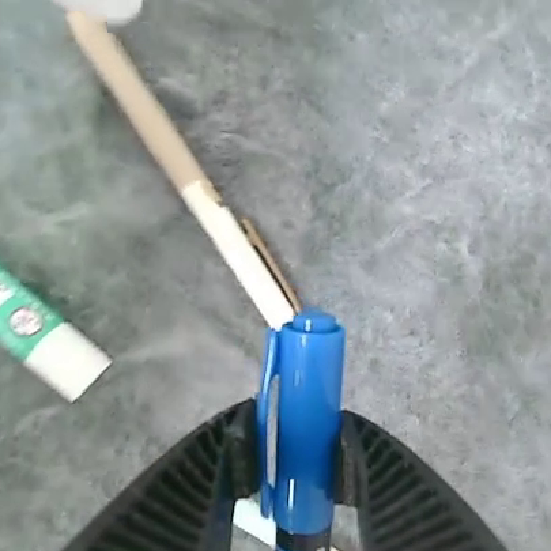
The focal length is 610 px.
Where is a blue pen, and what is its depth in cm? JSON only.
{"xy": [305, 353], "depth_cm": 12.2}
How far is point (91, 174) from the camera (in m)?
0.215
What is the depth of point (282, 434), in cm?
12.7
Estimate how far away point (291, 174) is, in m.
0.218
